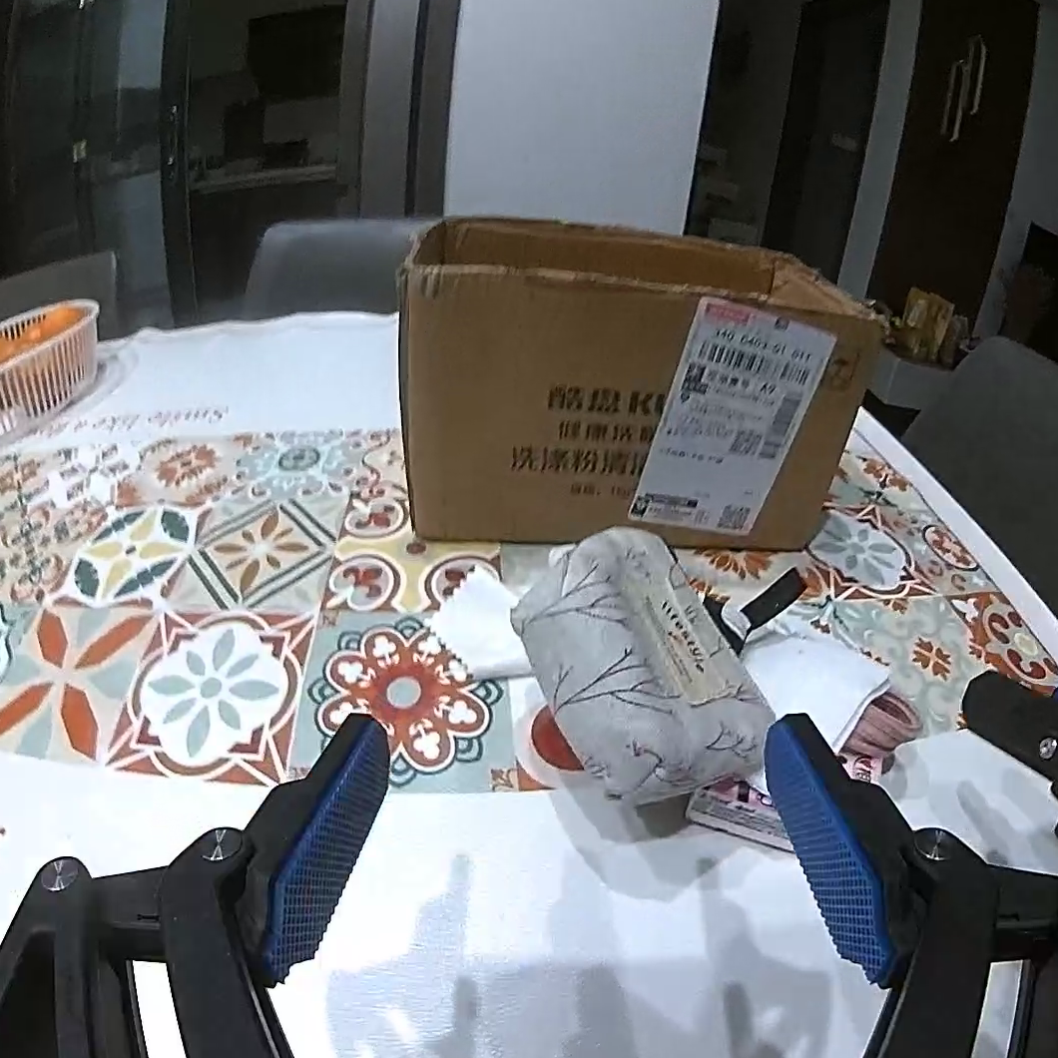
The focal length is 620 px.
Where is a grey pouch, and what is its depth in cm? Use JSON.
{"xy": [645, 671], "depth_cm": 17.9}
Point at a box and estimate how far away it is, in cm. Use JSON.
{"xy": [584, 404], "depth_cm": 28.4}
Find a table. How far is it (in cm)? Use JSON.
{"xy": [484, 980], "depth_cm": 16.4}
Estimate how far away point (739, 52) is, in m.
2.75
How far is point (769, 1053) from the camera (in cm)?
14.8
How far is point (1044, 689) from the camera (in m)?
0.28
